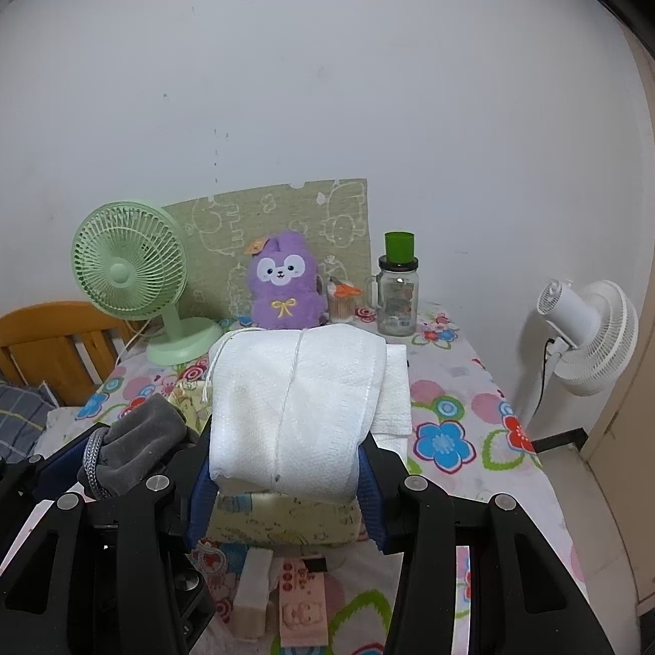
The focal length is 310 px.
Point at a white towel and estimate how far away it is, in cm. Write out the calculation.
Position in the image: (295, 399)
Opposite edges: (212, 403), (373, 416)
Size in pixels = √((373 − 212)² + (416 − 403)²) = 162 px
Real size ≈ 5.5 cm
Depth = focal length × real size / size in pixels = 310 × 5.5 / 162 = 10.5 cm
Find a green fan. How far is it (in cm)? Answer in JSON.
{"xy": [127, 253], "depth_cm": 42.0}
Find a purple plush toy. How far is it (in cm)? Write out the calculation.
Position in the image: (281, 280)
Opposite edges: (249, 285), (316, 277)
Size in pixels = √((316 − 249)² + (285 − 277)²) = 67 px
Real size ≈ 12.9 cm
Depth = focal length × real size / size in pixels = 310 × 12.9 / 67 = 59.7 cm
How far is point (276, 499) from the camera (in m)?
0.205
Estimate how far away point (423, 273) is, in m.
0.630
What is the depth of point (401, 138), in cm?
48.6
